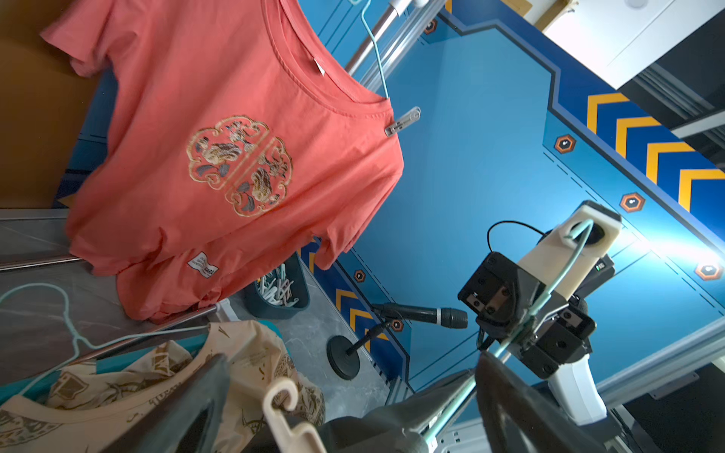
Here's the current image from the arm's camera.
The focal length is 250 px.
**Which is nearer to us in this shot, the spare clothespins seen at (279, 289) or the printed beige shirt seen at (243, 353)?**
The printed beige shirt.

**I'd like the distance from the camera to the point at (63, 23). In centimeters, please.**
25.7 centimeters.

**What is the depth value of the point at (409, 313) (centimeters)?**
64.8 centimeters.

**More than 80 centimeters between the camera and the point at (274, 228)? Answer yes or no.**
No.

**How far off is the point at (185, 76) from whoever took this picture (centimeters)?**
31.8 centimeters.

